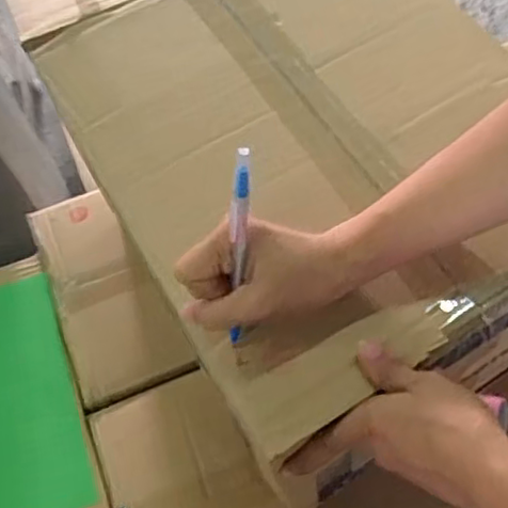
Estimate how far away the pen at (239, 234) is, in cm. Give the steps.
Opposite edges: (243, 147), (232, 344)
Actual size across the view ≈ 11.4 cm
Apparent size = √((243 − 232)² + (344 − 147)²) = 197 px
Focal length ≈ 690 px
Depth = focal length × actual size ÷ apparent size = 690 × 11.4 ÷ 197 = 39.9 cm
